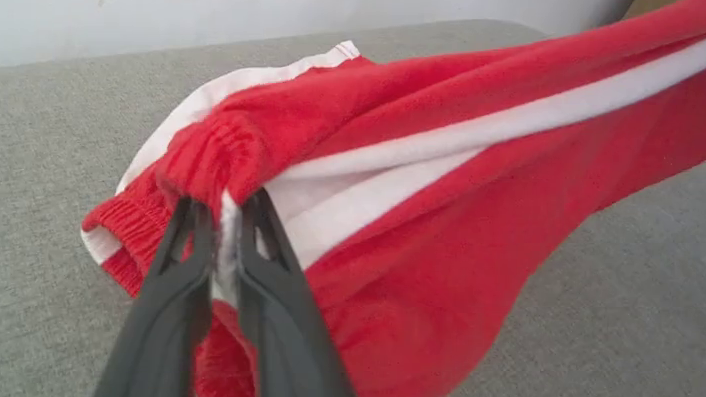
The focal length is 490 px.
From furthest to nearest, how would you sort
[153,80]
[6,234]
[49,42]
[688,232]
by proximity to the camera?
[49,42] > [688,232] > [153,80] > [6,234]

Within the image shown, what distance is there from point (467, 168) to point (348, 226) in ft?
0.12

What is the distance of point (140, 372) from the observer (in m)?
0.06

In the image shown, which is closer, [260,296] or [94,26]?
[260,296]

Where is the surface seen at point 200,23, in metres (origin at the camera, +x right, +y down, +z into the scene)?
(-0.173, -0.201, 0.524)

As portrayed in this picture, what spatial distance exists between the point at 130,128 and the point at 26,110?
68 millimetres

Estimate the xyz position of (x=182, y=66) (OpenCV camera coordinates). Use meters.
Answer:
(-0.125, -0.097, 0.339)

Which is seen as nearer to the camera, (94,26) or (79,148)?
(79,148)

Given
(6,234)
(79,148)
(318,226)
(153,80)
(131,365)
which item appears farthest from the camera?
(153,80)

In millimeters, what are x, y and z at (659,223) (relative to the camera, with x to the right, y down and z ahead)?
(190, 14, 355)

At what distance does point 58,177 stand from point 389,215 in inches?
7.54

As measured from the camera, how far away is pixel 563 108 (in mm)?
139

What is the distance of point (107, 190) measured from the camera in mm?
231

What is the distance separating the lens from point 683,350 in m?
0.29

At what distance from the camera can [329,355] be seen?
68 mm

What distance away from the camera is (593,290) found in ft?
0.96

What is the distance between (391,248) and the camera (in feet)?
0.45

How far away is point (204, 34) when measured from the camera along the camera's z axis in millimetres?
537

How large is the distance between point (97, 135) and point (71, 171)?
33 mm

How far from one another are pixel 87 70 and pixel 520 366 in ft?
1.01

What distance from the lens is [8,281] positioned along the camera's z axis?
183 millimetres

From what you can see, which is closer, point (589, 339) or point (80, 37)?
point (589, 339)

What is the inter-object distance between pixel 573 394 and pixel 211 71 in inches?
11.05
